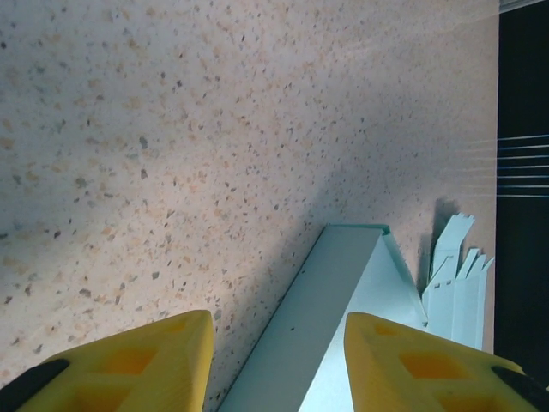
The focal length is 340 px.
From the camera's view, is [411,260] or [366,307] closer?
[366,307]

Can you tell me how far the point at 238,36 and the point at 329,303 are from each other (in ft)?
0.453

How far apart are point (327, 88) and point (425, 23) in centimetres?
19.6

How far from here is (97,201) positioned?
0.116 m

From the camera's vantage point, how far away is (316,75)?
0.669ft

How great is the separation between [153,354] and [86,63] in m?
0.097

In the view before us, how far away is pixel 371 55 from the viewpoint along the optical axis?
9.93 inches

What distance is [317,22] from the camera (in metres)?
0.203

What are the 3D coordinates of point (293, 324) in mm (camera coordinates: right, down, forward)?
(10, 61, 172)

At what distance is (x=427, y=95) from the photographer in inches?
13.42

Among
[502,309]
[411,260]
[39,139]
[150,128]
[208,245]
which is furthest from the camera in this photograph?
[502,309]

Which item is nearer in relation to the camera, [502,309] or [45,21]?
[45,21]

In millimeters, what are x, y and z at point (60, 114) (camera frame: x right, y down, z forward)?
(-69, -29, 106)

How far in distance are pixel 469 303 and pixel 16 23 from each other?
0.579 m

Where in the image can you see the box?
[340, 326]

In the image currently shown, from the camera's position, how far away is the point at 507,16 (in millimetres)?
610

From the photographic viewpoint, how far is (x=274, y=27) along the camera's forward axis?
0.576ft

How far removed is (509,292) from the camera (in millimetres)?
665
